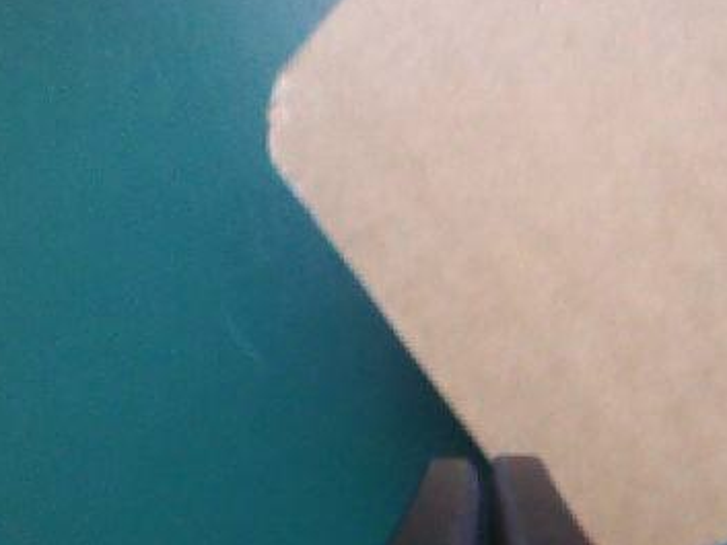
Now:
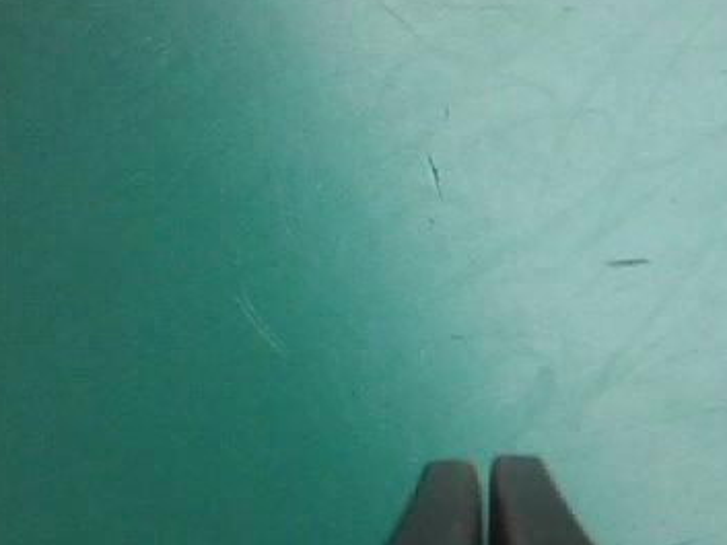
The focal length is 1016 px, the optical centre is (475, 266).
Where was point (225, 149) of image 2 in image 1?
[194, 166]
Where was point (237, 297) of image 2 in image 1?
[216, 310]
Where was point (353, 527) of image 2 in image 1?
[329, 511]
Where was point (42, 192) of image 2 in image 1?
[22, 205]
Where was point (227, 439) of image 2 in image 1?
[216, 437]
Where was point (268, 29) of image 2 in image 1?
[227, 44]
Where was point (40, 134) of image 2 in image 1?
[13, 147]
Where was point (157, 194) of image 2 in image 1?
[133, 210]
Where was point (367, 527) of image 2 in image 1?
[342, 511]
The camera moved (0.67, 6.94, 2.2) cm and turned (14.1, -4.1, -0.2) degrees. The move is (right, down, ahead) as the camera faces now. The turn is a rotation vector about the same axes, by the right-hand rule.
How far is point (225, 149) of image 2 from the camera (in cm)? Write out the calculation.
Same point in image 1: (194, 166)
Lens distortion: small
Corrected for the turn = (194, 166) rotated by (-14.1, 4.1, 0.2) degrees = (270, 416)
Shift in y = 416 - 149 = 267 px
Pixels from centre = 416 - 266 = 150 px
Depth = (focal length * move down - pixels from centre * move ahead) / shift = (1016 * 6.94 - 150 * 2.2) / 267 = (7051.04 - 330) / 267 = 6721.04 / 267 = 25.2 cm
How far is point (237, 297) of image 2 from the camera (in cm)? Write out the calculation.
Same point in image 1: (216, 310)
Lens distortion: small
Corrected for the turn = (216, 310) rotated by (-14.1, 4.1, 0.2) degrees = (283, 565)
Shift in y = 565 - 297 = 268 px
Pixels from centre = 565 - 266 = 299 px
Depth = (focal length * move down - pixels from centre * move ahead) / shift = (1016 * 6.94 - 299 * 2.2) / 268 = (7051.04 - 657.8) / 268 = 6393.24 / 268 = 23.9 cm
